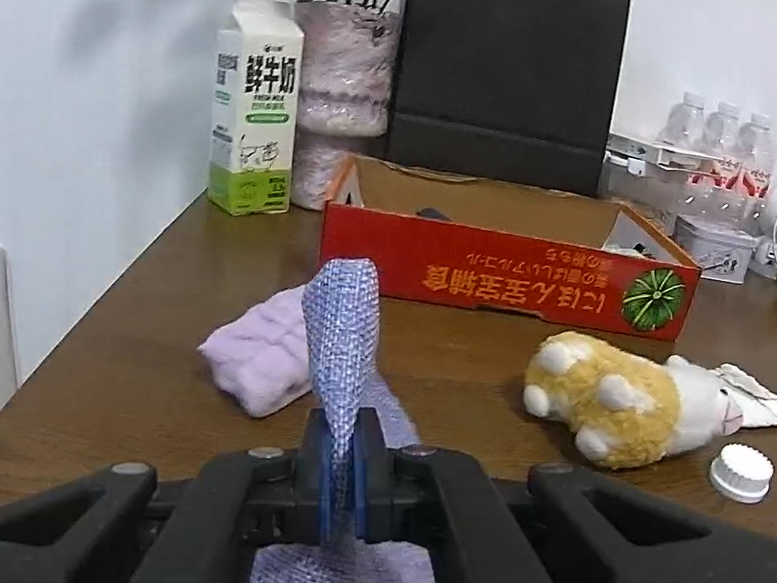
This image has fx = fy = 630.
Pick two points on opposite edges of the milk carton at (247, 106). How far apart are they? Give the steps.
Actual size ≈ 8.9 cm
Edge pixels: (213, 104), (295, 110)
Apparent size = √((295 − 213)² + (110 − 104)²) = 82 px
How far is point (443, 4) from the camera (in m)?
0.646
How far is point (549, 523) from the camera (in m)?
0.085
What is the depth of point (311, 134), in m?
0.694
